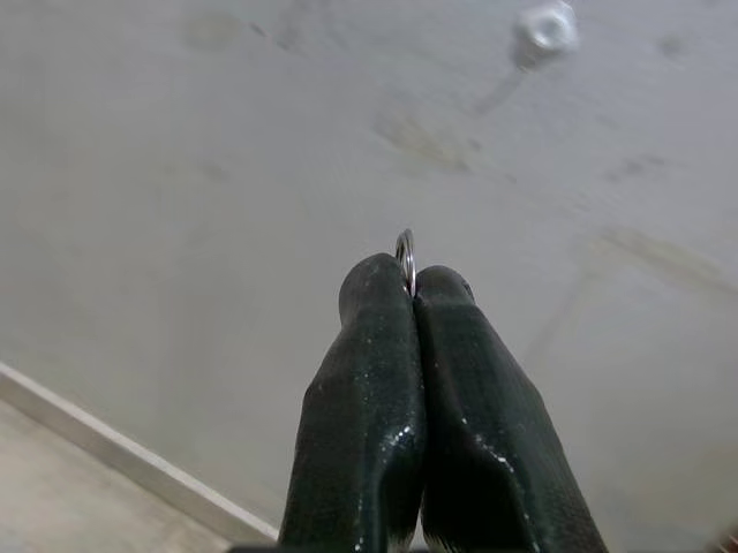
[INFO] the spot at (92, 410) or the spot at (443, 156) in front: the spot at (443, 156)
[INFO] sensor-to-spot at (110, 489) distance: 90.4 cm
[INFO] deeper object, the spot at (348, 288) vs the spot at (664, 115): the spot at (664, 115)
[INFO] the spot at (581, 313) camera distance: 51.8 cm
